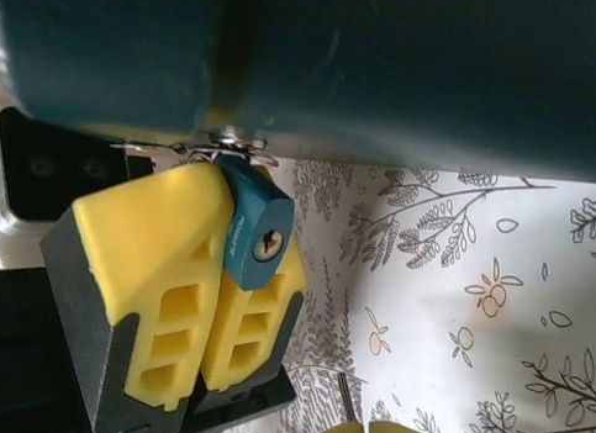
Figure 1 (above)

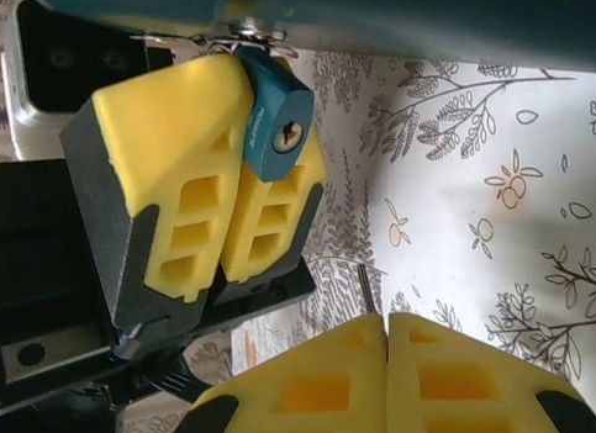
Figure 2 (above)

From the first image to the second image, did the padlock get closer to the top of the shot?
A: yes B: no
A: yes
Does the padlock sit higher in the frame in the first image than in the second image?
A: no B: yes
A: no
